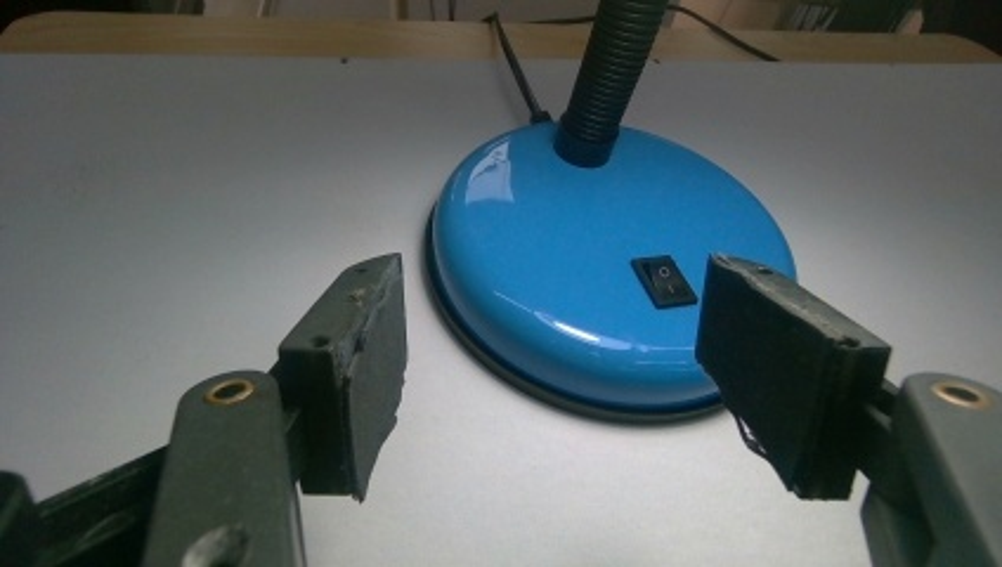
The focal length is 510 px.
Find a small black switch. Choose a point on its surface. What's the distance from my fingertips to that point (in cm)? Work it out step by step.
Where the fingertips would meet: pixel (547, 292), depth ≈ 11.2 cm
Small black switch: pixel (660, 282), depth ≈ 17.3 cm
Forward = object depth − fingertip depth = 17.3 − 11.2 = 6.1 cm
Right of the fingertips ≈ 4.4 cm
Down from the fingertips ≈ -0.2 cm
Straight-line distance = √(forward² + right² + down²) = √(6.1² + 4.4² + (-0.2)²) = 7.5 cm
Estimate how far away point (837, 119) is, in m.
0.326
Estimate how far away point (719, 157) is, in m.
0.278
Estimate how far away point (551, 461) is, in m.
0.157
